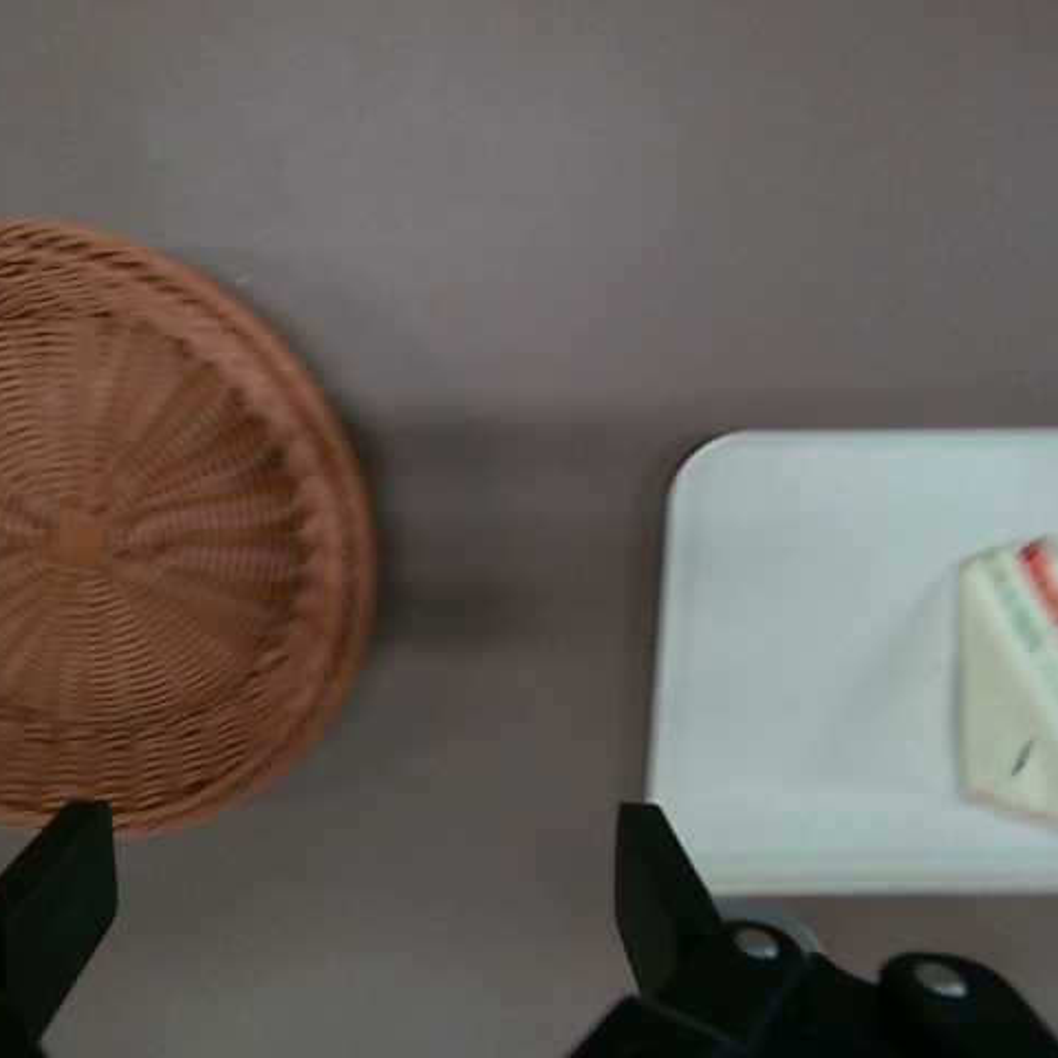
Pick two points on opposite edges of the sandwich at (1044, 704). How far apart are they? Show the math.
Actual span: about 14.2 cm
Endpoints: (1044, 538), (1044, 823)
Span in pixels = 823 - 538 = 285 px
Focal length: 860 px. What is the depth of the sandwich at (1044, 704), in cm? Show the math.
Depth = focal length * actual span / span in pixels = 860 * 14.2 / 285 = 42.8 cm
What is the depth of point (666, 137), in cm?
38.8
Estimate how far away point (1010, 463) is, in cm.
42.7
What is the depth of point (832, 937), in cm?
51.0
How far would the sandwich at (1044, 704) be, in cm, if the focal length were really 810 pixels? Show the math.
Depth = focal length * actual span / span in pixels = 810 * 14.2 / 285 = 40.4 cm
